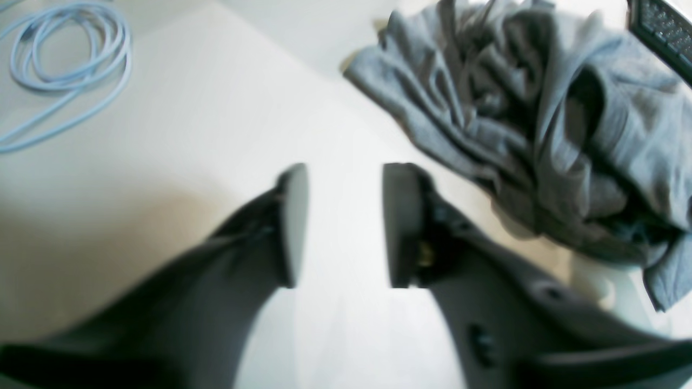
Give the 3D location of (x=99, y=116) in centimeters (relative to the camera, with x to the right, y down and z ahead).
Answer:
(-20.0, -6.4, 23.0)

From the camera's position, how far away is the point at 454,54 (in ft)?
0.96

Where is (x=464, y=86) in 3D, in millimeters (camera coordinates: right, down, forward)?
(107, -106, 279)

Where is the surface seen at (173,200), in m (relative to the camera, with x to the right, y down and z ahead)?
(-0.134, 0.002, 0.219)

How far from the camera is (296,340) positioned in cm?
20.2

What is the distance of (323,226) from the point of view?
23.2cm

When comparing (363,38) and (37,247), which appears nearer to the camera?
(37,247)

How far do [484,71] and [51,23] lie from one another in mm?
386

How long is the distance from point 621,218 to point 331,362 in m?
0.25

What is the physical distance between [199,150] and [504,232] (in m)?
0.26

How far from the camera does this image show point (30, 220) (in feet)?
0.65

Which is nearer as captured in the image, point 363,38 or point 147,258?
point 147,258

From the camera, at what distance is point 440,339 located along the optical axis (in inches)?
8.46

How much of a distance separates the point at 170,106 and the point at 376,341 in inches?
9.76

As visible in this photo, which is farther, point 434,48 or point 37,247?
point 434,48

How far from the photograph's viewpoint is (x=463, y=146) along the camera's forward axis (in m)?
0.27

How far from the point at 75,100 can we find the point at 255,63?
0.14m

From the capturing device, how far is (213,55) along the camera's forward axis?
0.27 m

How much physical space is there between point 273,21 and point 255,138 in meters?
0.13

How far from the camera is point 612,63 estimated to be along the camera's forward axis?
0.800ft

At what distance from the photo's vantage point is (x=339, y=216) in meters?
0.23
